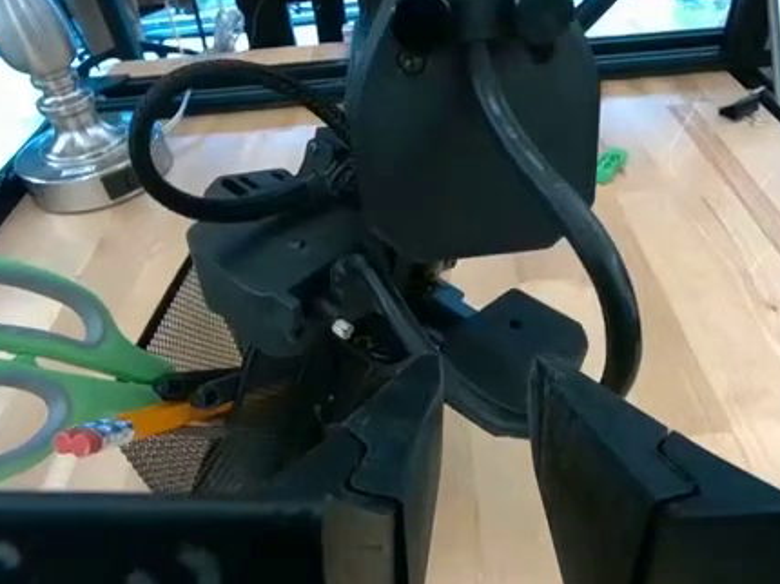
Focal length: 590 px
Prompt: Along the approach vector, what's the offset from the TCP to the green scissors?
Response: 3.1 inches or so.

Prompt: What lateral and vertical jog brings the TCP onto the line toward the green scissors?
Response: 5.1 inches to the left and 2.0 inches down to line up with the green scissors.

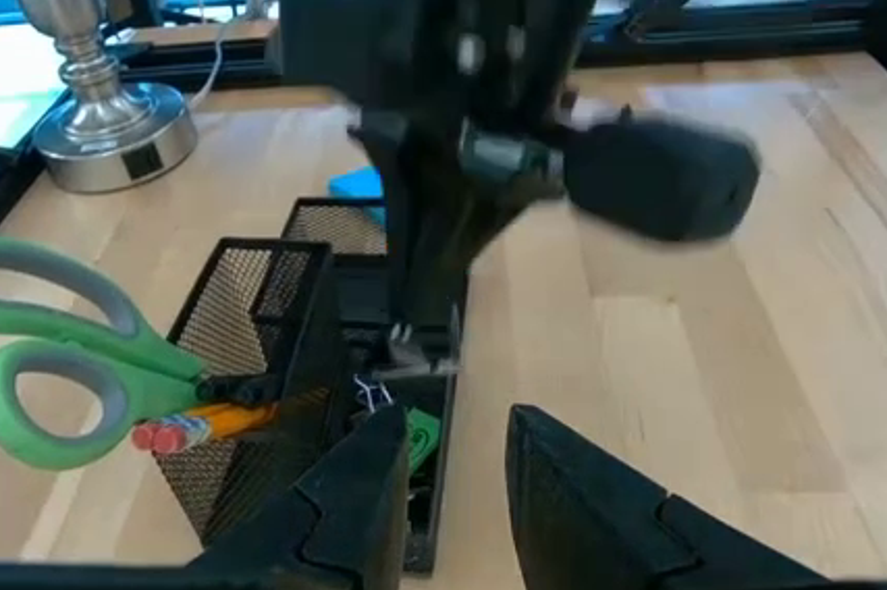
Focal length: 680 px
Prompt: Along the approach vector, what's the offset from the TCP to the organizer at (258,318)?
Response: 8.1 inches or so.

